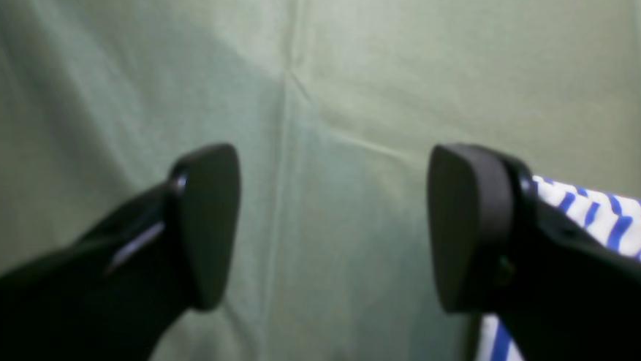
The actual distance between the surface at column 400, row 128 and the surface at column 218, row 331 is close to 5.7 in.
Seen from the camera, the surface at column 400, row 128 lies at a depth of 9.0 in.
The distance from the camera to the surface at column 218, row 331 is 7.3 in.
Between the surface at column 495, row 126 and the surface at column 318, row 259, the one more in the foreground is the surface at column 318, row 259.
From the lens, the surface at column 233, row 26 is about 9.1 in away.
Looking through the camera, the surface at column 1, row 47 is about 8.2 in away.
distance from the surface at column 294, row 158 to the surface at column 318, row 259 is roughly 2.2 in
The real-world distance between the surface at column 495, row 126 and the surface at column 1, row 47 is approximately 10.7 in.
